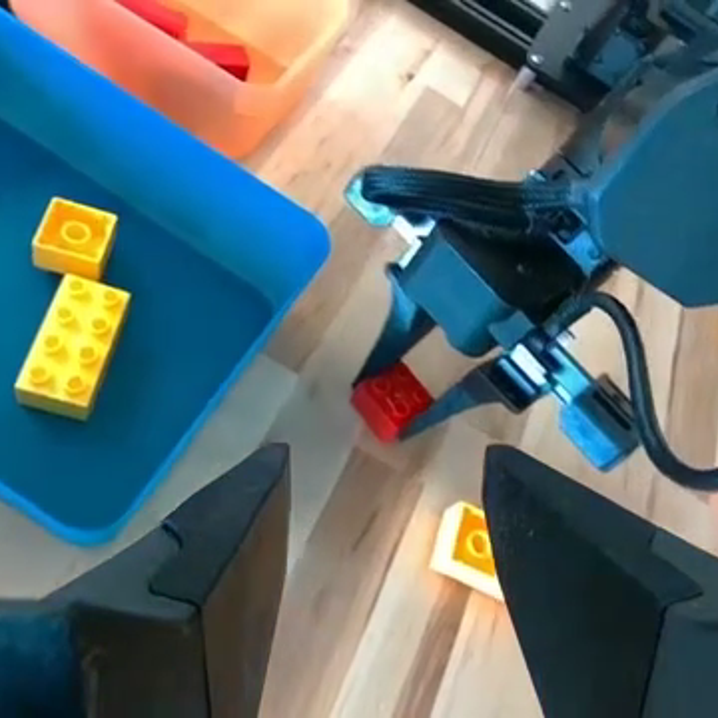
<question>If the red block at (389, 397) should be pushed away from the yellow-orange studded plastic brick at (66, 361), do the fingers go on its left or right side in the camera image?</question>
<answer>Left</answer>
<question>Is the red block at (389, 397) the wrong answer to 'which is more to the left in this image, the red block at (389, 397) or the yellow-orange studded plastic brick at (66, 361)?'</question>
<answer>Yes</answer>
